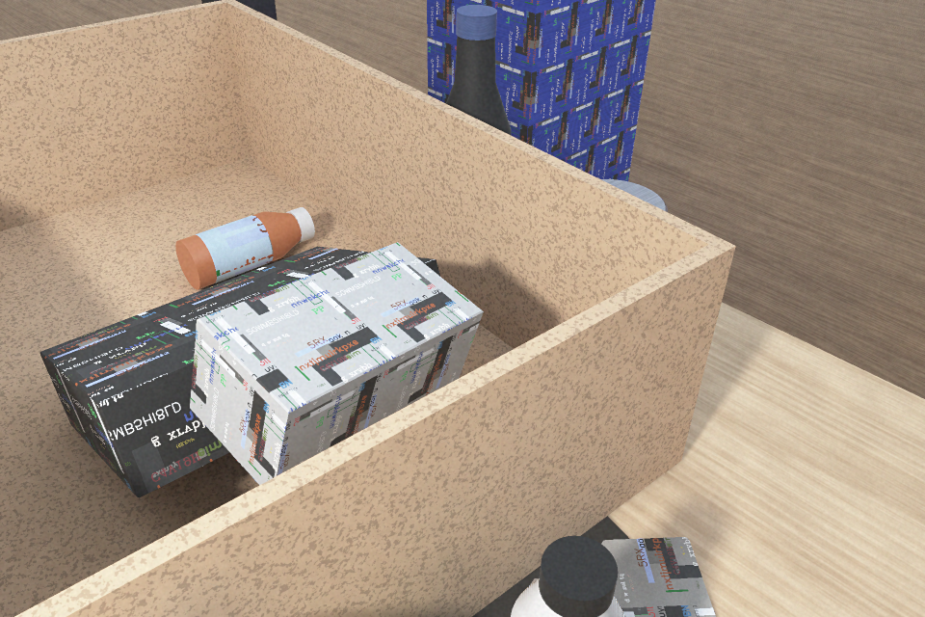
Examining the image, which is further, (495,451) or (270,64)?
(270,64)

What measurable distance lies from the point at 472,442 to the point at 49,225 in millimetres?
591

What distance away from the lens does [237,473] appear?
52.4 centimetres

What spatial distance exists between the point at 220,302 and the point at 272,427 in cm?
21.6

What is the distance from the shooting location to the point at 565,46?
1663mm

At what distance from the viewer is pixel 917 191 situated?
225.2 cm

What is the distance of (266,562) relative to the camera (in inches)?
12.12

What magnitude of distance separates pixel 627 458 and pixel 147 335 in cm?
31.0

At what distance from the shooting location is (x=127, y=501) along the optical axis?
504mm

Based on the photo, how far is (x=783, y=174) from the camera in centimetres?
232.1

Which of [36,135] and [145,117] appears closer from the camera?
[36,135]

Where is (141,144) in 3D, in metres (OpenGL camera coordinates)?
(-0.324, 0.165, -0.811)

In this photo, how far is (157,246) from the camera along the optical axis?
0.746 meters

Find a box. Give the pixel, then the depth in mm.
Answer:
(327, 358), 374 mm

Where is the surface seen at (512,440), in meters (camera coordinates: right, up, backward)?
(0.024, -0.063, -0.385)

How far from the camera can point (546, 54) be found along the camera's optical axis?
1.631m

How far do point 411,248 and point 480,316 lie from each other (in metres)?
0.275

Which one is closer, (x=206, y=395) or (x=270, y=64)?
(x=206, y=395)
